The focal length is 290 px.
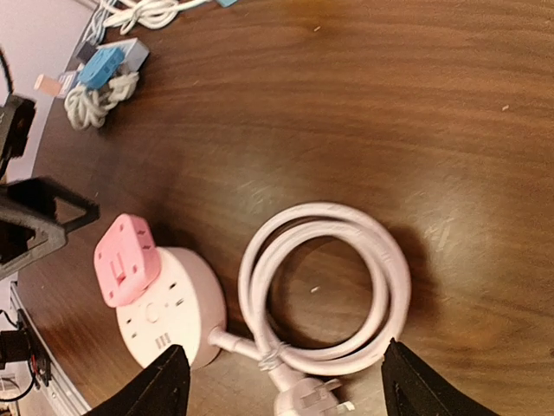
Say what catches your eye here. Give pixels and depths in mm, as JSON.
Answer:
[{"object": "plug", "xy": [125, 258], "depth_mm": 190}, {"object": "coil", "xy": [325, 287], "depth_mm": 170}]

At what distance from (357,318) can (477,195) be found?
9.8 centimetres

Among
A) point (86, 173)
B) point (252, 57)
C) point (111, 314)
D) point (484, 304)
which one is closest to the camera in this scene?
point (484, 304)

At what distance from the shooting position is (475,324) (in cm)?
12.7

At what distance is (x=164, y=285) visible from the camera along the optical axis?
19.0cm

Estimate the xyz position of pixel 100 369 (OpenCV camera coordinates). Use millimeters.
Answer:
(-215, 194, 266)

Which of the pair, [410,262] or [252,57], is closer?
[410,262]

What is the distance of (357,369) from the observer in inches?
5.36

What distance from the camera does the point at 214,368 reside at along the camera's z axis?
7.73 inches

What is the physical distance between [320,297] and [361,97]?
12.9cm

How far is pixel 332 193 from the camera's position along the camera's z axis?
0.177m

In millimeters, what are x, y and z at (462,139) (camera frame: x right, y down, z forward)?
(105, -38, 145)

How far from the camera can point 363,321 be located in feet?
0.514

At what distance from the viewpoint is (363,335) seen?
0.149 m

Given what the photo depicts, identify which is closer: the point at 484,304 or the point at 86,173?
the point at 484,304

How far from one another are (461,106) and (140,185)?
0.275 m

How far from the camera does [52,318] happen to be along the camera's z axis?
0.343m

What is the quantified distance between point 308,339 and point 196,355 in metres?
0.075
